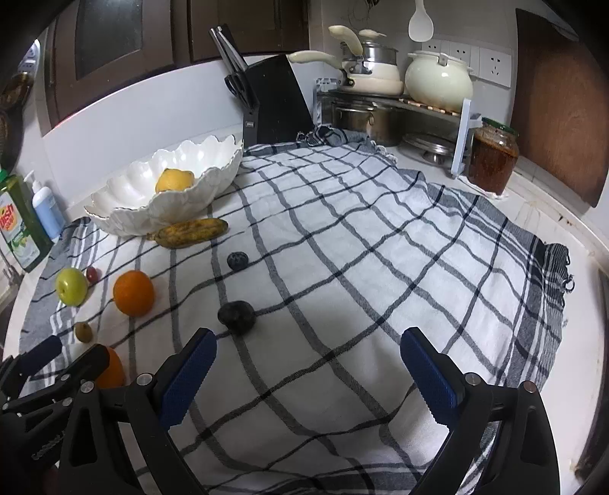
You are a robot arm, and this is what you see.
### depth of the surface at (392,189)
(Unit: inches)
13.0 inches

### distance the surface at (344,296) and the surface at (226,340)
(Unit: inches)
4.1 inches

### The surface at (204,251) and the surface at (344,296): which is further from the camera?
the surface at (204,251)

